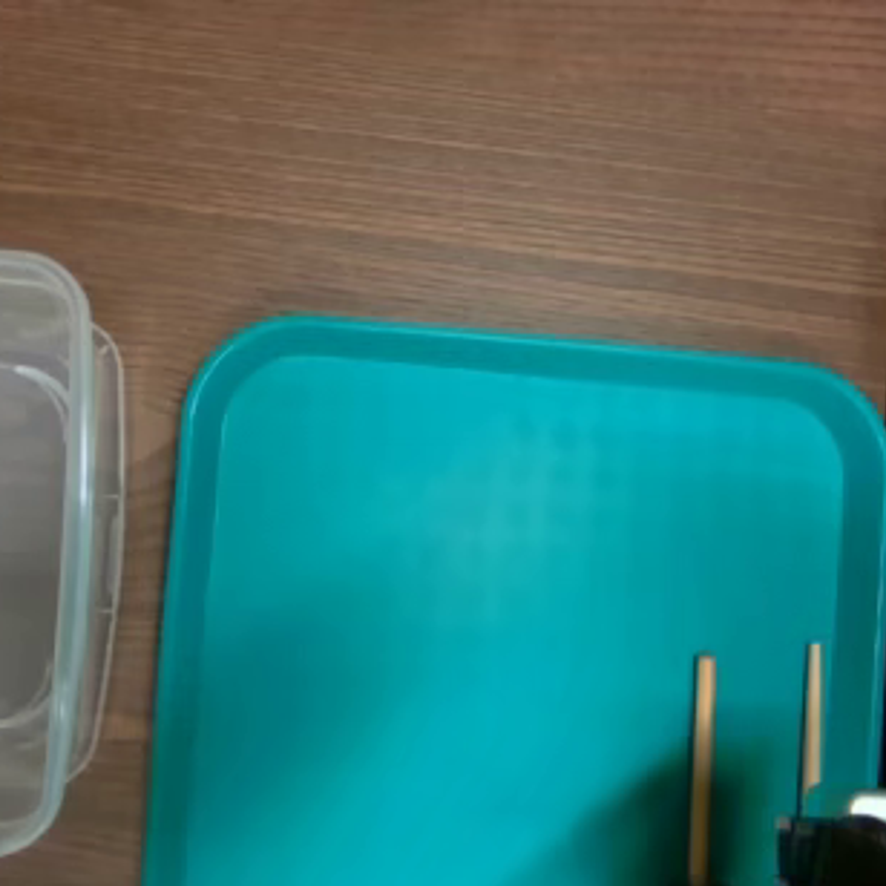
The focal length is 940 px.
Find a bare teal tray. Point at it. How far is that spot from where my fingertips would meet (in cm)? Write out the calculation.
Where the fingertips would meet: at (366, 852), depth ≈ 9.5 cm
Bare teal tray: at (501, 516), depth ≈ 40.0 cm
Ahead = object depth - fingertip depth = 40.0 - 9.5 = 30.5 cm
Right of the fingertips ≈ 5.5 cm
Down from the fingertips ≈ -3.6 cm
Distance = sqrt(ahead^2 + right^2 + down^2) = sqrt(30.5^2 + 5.5^2 + (-3.6)^2) = 31.2 cm
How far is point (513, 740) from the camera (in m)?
0.398
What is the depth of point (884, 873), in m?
0.084
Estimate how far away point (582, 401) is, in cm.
40.4
